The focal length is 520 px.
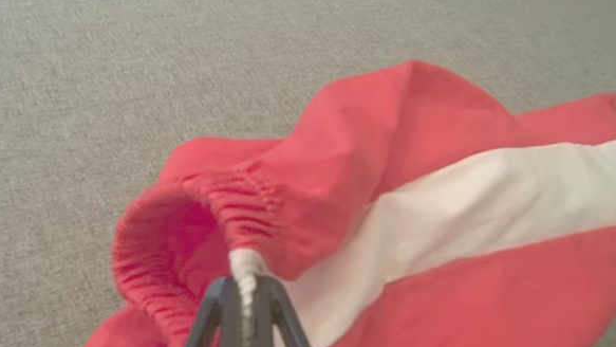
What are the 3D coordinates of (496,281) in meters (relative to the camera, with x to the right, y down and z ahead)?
(0.059, 0.034, 0.167)

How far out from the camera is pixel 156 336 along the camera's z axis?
0.119 meters

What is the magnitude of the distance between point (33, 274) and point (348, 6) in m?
0.253

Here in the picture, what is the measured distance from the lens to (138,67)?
0.244 metres

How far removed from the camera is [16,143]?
194mm

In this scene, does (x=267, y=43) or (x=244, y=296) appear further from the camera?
(x=267, y=43)

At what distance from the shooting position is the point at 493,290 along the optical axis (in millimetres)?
165

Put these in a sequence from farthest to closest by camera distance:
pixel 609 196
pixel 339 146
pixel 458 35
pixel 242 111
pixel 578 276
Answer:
pixel 458 35, pixel 242 111, pixel 609 196, pixel 578 276, pixel 339 146

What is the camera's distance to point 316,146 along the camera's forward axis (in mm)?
146

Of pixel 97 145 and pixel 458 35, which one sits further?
pixel 458 35

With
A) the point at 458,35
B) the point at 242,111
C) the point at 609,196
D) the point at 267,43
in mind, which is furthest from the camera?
the point at 458,35

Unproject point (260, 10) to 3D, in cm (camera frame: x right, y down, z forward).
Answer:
(-2.8, -9.3, 31.2)

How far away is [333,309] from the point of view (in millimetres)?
132

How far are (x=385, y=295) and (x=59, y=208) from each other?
0.119m

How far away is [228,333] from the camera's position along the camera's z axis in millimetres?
82

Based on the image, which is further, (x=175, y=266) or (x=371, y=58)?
(x=371, y=58)

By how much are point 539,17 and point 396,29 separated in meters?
0.146

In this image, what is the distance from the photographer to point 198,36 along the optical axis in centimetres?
27.5

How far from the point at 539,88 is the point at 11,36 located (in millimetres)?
296

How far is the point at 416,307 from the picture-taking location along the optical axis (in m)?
0.155

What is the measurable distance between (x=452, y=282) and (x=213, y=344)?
0.332ft

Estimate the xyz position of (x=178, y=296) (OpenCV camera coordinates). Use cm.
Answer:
(-3.1, 2.9, 11.7)

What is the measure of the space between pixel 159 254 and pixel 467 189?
0.101m
